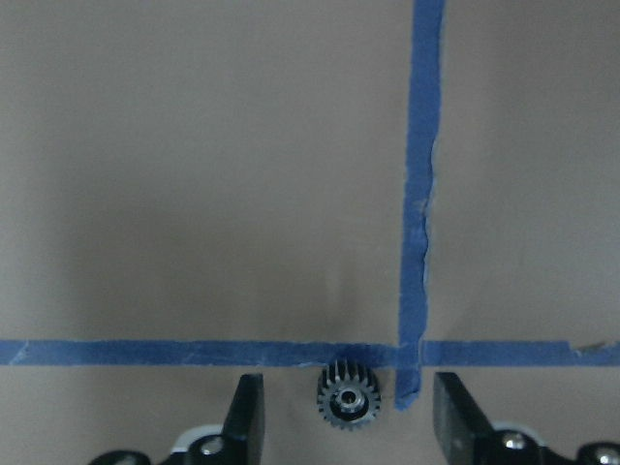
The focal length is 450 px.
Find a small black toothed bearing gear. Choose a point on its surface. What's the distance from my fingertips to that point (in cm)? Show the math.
Where the fingertips would meet: at (347, 395), depth ≈ 16.0 cm
Small black toothed bearing gear: at (347, 396), depth ≈ 15.8 cm
Forward = object depth − fingertip depth = 15.8 − 16.0 = -0.2 cm
Right of the fingertips ≈ 0.0 cm
Down from the fingertips ≈ 0.0 cm
Distance = √(forward² + right² + down²) = √((-0.2)² + 0.0² + 0.0²) = 0.2 cm
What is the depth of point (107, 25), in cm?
13.6
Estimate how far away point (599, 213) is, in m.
0.147
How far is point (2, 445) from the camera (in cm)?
17.3
